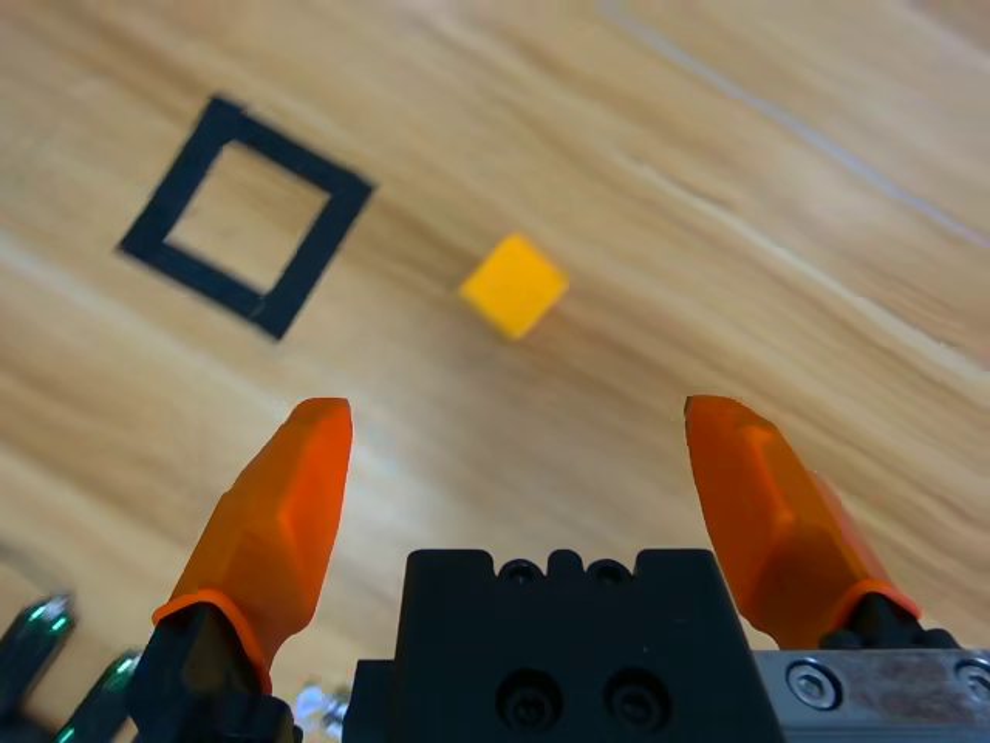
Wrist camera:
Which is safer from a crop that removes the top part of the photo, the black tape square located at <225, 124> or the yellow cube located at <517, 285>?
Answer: The yellow cube
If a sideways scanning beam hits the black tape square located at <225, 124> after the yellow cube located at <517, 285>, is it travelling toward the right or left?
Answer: Left
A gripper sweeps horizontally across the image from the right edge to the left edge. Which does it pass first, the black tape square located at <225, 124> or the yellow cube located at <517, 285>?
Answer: The yellow cube
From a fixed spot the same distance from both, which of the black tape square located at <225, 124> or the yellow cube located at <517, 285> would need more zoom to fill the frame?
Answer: The yellow cube
